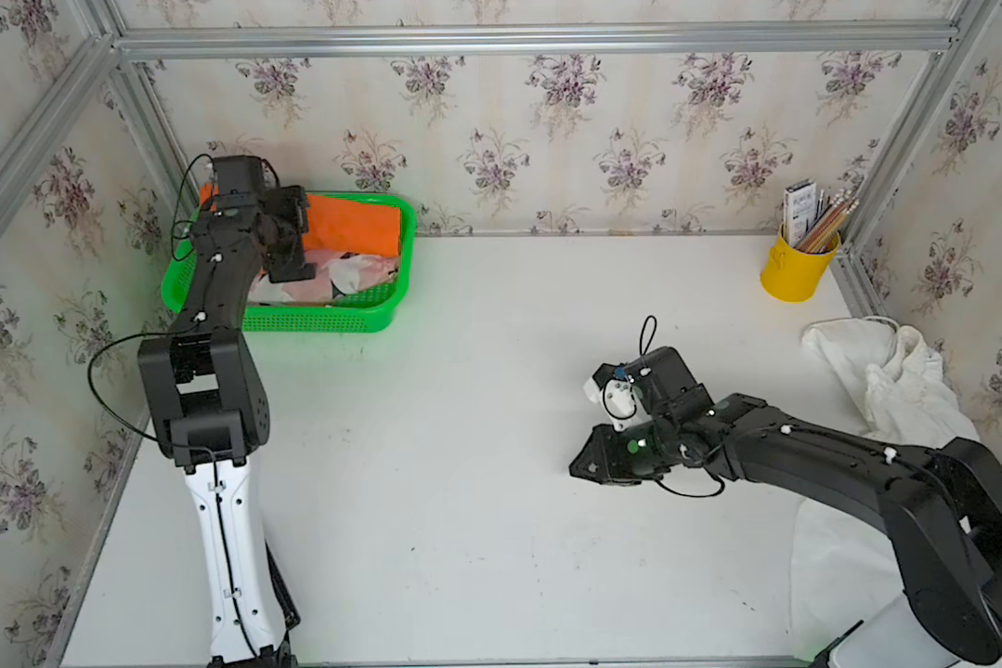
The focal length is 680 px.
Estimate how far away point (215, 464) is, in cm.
63.9
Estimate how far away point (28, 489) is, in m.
0.82
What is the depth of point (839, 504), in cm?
54.7
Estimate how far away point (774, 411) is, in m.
0.65
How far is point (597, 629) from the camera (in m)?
0.82
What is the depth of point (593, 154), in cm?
115.9
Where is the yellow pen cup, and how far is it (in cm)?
(790, 274), 111.9 cm
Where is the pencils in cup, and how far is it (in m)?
(813, 217), 1.092 m
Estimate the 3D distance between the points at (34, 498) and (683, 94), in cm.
105.3
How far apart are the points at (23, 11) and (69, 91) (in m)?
0.10
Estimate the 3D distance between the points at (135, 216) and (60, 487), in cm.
41.3
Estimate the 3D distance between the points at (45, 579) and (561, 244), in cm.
91.1
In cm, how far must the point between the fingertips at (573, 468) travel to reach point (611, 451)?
10.6
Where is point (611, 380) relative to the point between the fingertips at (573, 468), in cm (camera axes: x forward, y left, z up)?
-4.3, -4.3, 12.0
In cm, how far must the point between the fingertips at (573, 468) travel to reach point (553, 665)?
22.9
